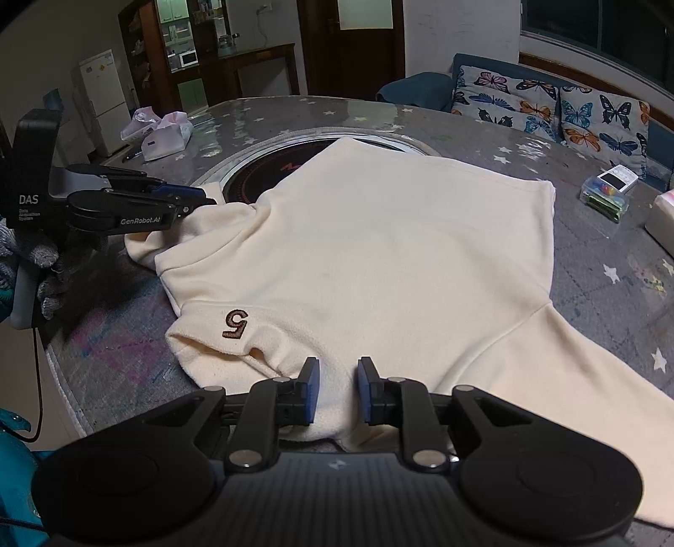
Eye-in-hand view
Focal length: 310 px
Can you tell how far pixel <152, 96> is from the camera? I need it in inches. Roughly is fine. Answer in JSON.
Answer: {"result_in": 121}
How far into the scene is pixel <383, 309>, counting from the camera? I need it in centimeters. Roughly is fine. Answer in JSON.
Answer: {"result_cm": 19}
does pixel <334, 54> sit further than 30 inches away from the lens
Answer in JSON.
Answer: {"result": true}
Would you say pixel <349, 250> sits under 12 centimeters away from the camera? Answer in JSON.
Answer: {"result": false}
